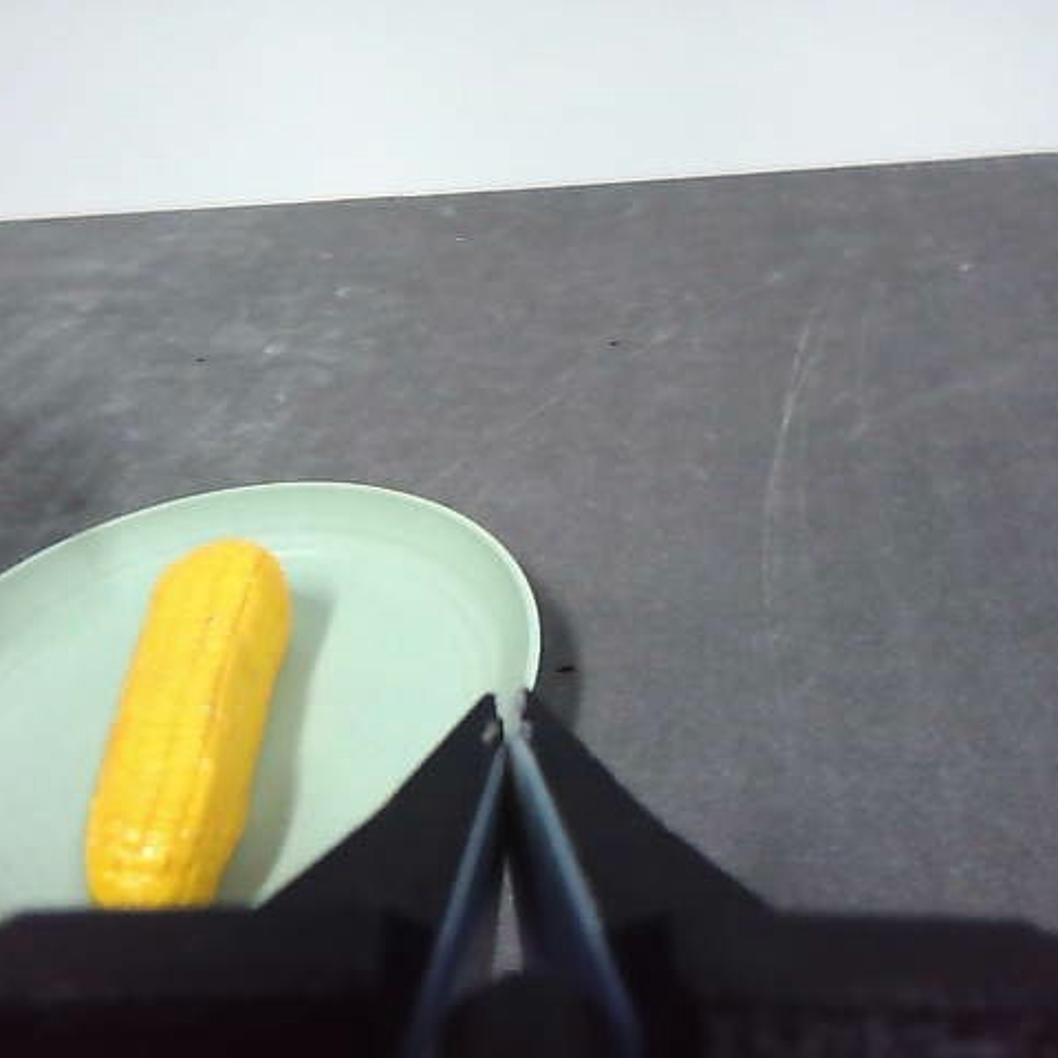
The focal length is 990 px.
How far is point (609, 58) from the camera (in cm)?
69.6
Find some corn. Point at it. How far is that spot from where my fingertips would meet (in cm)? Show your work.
Where the fingertips would meet: pixel (508, 718), depth ~ 13.4 cm
Corn: pixel (170, 799), depth ~ 23.7 cm
Ahead = object depth - fingertip depth = 23.7 - 13.4 = 10.3 cm
Right of the fingertips ~ -8.0 cm
Down from the fingertips ~ 3.9 cm
Total distance = sqrt(ahead**2 + right**2 + down**2) = sqrt(10.3**2 + (-8.0)**2 + 3.9**2) = 13.6 cm
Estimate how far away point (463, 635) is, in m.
0.318
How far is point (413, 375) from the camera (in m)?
0.500
